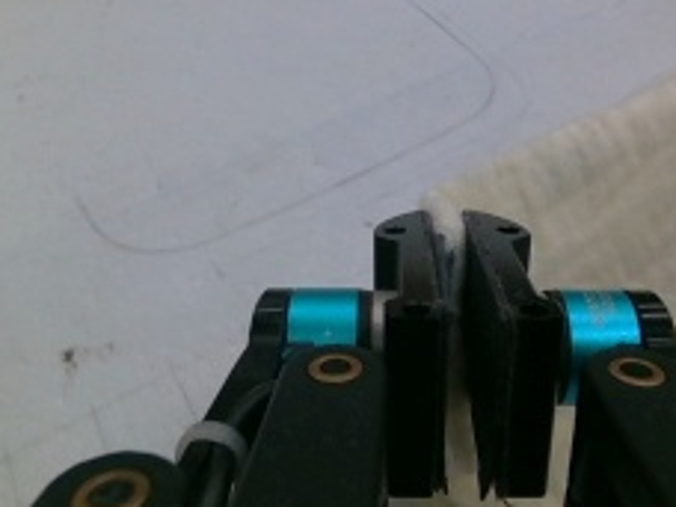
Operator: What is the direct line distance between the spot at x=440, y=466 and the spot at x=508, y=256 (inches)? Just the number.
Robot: 1
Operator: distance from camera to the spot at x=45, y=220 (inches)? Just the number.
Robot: 8
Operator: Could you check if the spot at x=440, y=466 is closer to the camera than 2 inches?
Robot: No
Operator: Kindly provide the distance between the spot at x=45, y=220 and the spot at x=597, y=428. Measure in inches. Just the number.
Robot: 7
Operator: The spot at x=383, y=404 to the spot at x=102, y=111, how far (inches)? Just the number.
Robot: 7
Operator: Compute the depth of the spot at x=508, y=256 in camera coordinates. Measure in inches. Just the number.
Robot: 3
